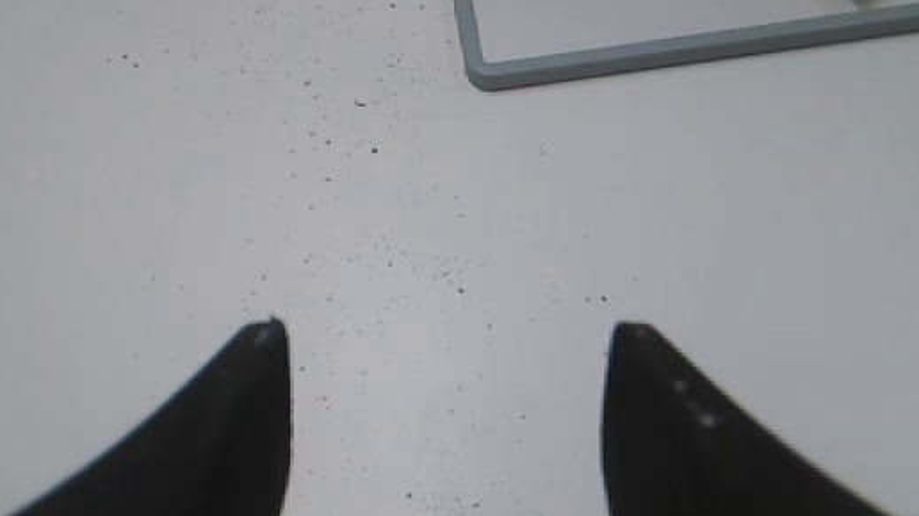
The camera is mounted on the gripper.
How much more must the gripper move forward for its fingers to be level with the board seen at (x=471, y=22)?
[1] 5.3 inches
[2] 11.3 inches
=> 2
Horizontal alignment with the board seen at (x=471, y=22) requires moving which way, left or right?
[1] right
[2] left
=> 1
